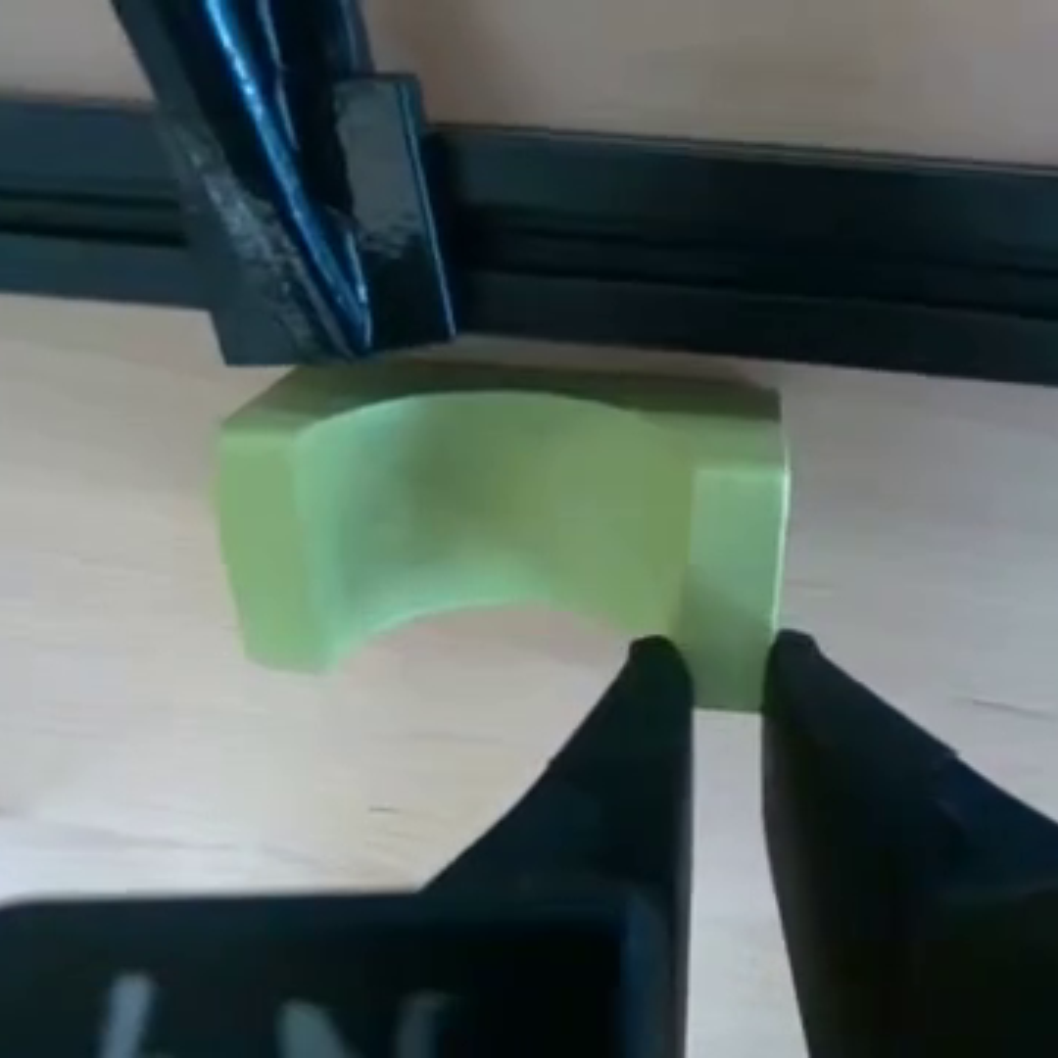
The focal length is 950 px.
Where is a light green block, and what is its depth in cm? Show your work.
Location: (439, 486)
Edge pixels: (219, 504), (782, 551)
Apparent size = sqrt((782 - 219)^2 + (551 - 504)^2) = 565 px
Actual size ≈ 6.4 cm
Depth = focal length * actual size / apparent size = 950 * 6.4 / 565 = 10.8 cm
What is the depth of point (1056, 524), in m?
0.110
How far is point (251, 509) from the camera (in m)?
0.108
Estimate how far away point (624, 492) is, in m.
0.111
